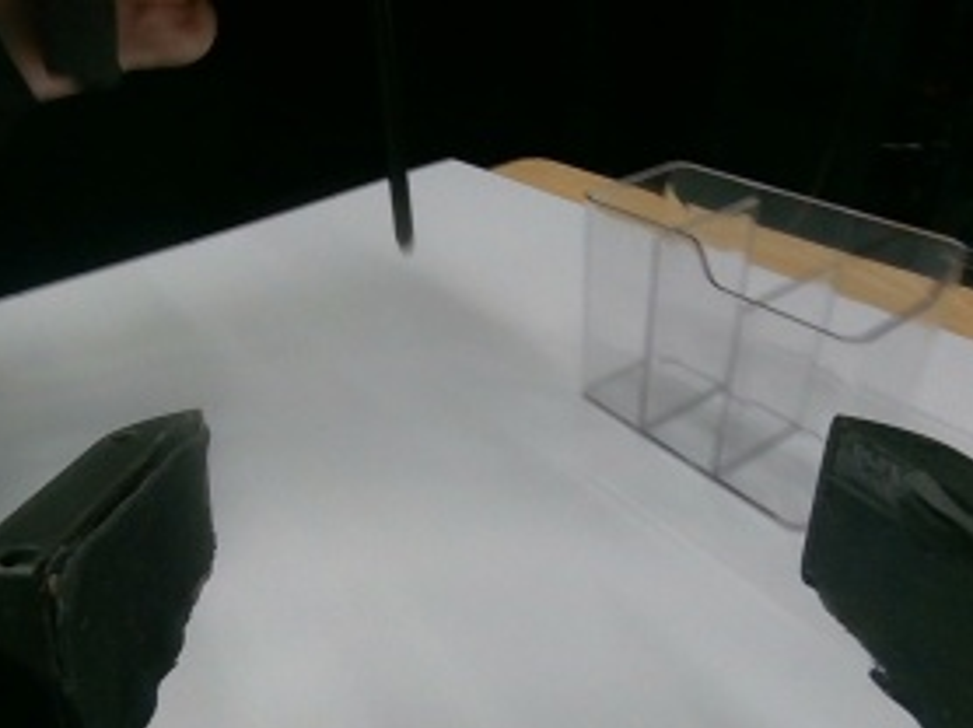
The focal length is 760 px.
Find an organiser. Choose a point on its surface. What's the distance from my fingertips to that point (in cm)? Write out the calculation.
Where the fingertips would meet: pixel (492, 478), depth ≈ 11.2 cm
Organiser: pixel (771, 253), depth ≈ 31.1 cm
Ahead = object depth - fingertip depth = 31.1 - 11.2 = 19.9 cm
Right of the fingertips ≈ 13.1 cm
Down from the fingertips ≈ -7.7 cm
Total distance = sqrt(ahead^2 + right^2 + down^2) = sqrt(19.9^2 + 13.1^2 + (-7.7)^2) = 25.0 cm
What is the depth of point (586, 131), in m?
1.756
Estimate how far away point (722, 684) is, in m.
0.241
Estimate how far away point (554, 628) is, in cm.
26.4
